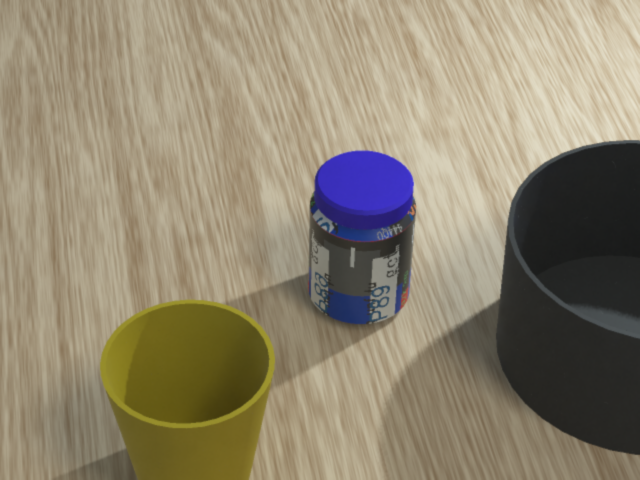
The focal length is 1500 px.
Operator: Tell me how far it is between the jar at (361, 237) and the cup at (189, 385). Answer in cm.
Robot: about 13.1cm
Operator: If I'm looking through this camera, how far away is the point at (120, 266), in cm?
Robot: about 95.5cm
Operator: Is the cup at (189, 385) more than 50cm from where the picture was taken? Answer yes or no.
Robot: yes
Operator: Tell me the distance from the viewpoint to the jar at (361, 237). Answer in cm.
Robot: about 86.7cm
